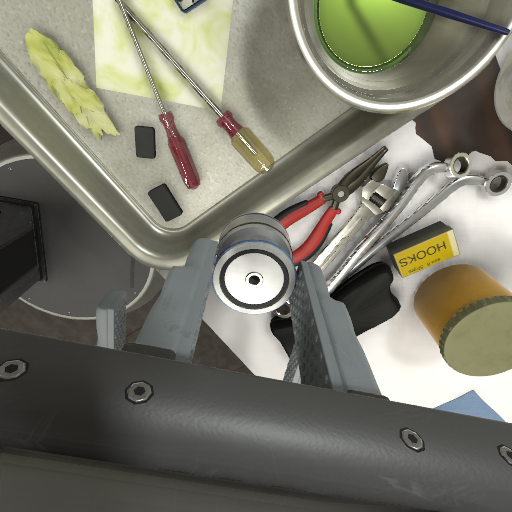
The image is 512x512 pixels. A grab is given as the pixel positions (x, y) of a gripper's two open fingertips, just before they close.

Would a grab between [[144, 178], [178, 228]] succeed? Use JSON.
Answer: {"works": true}

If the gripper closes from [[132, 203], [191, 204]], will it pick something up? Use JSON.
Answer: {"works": false, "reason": "slips"}

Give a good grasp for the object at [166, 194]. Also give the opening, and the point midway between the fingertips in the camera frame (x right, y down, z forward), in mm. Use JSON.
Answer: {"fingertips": [[151, 211], [181, 191]], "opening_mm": 33, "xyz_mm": [-78, -47, 285]}

